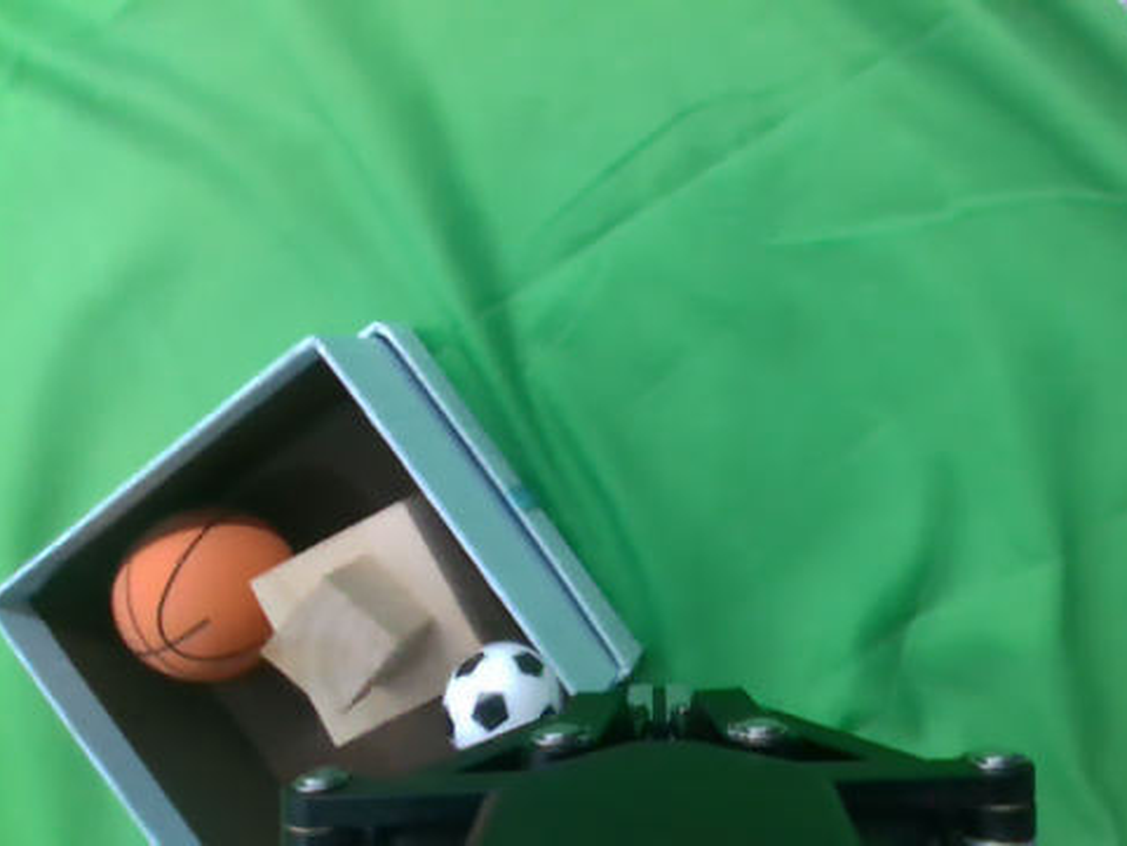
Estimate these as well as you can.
(1) The orange basketball is where the soccer ball has to end up. Which way does it move, left or right?
Solution: left
(2) hey, in this photo is the gift box at x=508, y=508 on the left or right side of the orange basketball?
Solution: right
(3) Does the orange basketball come in wider than 9 centimeters? Answer yes or no.
Solution: no
(4) In which horizontal direction must the tan wooden block at x=362, y=623 be translated to be centred in the frame?
Solution: right
